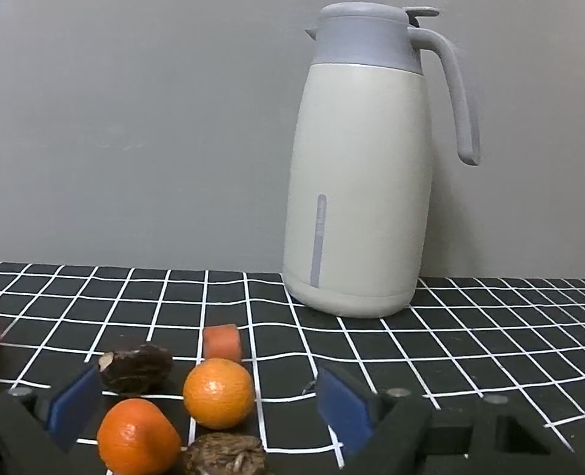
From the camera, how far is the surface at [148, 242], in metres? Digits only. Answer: 0.477
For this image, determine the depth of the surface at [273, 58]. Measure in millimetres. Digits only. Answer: 445
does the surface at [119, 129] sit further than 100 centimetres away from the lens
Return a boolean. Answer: False
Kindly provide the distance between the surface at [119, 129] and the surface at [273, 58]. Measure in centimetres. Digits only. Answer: 17.9
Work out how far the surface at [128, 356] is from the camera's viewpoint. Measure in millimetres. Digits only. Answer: 234
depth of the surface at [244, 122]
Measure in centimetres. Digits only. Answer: 45.8
